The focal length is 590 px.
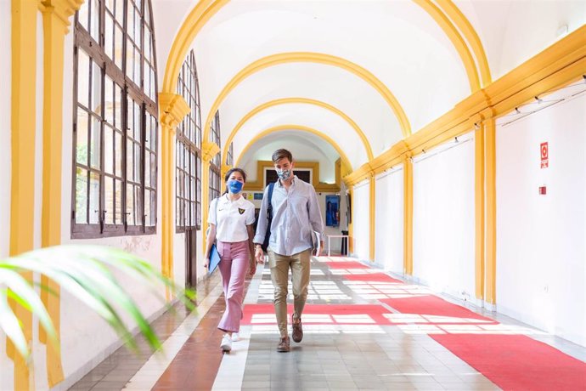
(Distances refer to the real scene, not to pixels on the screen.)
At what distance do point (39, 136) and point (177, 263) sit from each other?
5.25 m

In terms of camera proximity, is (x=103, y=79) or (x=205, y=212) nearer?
(x=103, y=79)

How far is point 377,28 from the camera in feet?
35.4

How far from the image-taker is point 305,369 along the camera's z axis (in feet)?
13.8

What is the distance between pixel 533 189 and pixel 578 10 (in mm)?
1923

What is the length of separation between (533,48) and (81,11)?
492 centimetres

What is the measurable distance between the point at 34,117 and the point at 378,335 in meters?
3.71

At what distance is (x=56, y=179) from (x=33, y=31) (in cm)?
87

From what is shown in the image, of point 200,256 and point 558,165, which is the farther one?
point 200,256

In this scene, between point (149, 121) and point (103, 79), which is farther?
point (149, 121)

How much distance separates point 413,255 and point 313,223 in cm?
751

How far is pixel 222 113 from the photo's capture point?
16.4m

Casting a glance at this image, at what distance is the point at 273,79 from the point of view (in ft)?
50.2

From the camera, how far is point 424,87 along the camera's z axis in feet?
36.7

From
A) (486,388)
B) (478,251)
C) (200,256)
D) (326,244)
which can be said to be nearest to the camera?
(486,388)

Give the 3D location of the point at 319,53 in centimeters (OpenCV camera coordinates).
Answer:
(59, -310, 1288)

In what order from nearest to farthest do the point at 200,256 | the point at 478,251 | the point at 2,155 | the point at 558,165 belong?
1. the point at 2,155
2. the point at 558,165
3. the point at 478,251
4. the point at 200,256

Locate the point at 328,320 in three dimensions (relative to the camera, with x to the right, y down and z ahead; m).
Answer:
(0.39, 1.38, 6.52)

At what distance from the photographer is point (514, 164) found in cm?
707

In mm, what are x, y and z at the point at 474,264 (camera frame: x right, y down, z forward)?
(2577, 984, 8359)

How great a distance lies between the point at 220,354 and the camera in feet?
15.4

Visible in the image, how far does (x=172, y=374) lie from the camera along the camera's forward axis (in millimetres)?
4078

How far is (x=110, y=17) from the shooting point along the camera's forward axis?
208 inches
